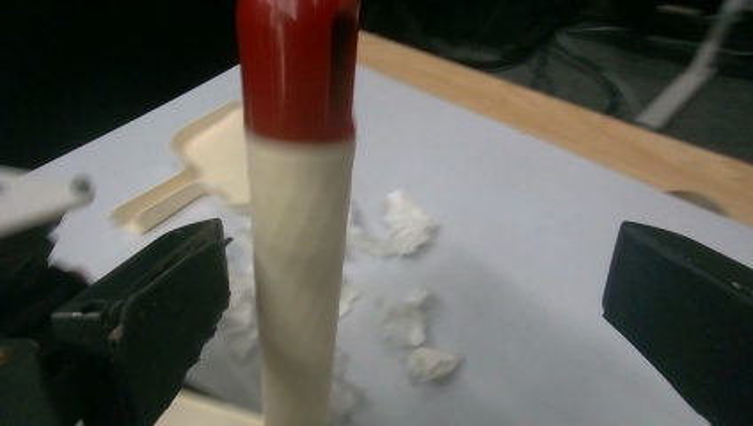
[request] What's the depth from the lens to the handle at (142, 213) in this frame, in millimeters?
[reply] Maybe 346 millimeters.
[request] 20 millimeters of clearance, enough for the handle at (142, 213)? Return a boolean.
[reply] False
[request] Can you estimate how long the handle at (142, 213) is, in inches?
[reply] Roughly 3.2 inches.
